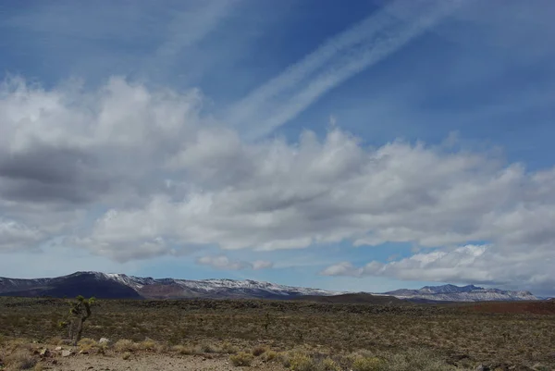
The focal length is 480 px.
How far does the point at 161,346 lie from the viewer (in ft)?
80.6

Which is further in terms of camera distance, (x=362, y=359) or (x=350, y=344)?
(x=350, y=344)

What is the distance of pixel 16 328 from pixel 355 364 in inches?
1188

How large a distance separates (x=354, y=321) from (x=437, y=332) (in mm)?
12900

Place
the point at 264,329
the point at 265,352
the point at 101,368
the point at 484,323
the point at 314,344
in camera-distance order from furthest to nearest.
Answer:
the point at 484,323
the point at 264,329
the point at 314,344
the point at 265,352
the point at 101,368

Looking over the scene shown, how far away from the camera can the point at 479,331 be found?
46.8 m

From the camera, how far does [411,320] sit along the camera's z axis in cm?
6025

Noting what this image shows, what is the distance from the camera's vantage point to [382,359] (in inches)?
853

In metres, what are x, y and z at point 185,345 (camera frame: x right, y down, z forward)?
(-5.50, 9.56, 28.70)

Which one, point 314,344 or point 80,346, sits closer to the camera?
point 80,346

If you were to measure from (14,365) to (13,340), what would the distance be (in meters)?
9.48

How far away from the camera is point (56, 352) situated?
2039 cm

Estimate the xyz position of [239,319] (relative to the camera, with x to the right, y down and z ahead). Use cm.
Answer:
(-441, 1541, 5522)

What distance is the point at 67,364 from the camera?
60.1 ft

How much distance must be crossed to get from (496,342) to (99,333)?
31.2 m

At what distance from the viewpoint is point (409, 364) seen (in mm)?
18422

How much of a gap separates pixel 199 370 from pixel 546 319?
61.8 m

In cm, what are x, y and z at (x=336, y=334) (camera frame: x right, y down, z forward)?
(514, 1303, 4203)

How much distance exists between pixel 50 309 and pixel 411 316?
51.5 metres

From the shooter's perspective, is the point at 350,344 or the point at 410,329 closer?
the point at 350,344

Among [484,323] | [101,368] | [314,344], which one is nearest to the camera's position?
[101,368]

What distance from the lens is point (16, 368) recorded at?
1712cm

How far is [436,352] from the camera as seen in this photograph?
30531 mm
